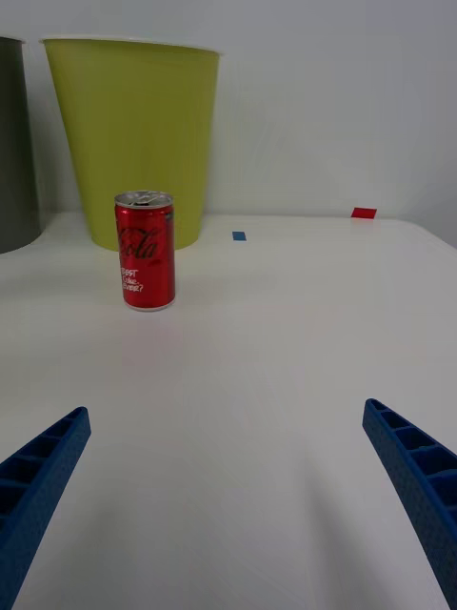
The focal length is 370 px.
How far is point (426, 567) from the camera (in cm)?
18.1
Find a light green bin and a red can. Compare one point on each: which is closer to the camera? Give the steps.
Light green bin: pixel (132, 134), depth ≈ 40.2 cm
Red can: pixel (146, 249), depth ≈ 32.7 cm
Comparison: 32.7 < 40.2
Closer: red can
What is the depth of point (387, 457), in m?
0.129
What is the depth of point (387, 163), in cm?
63.0
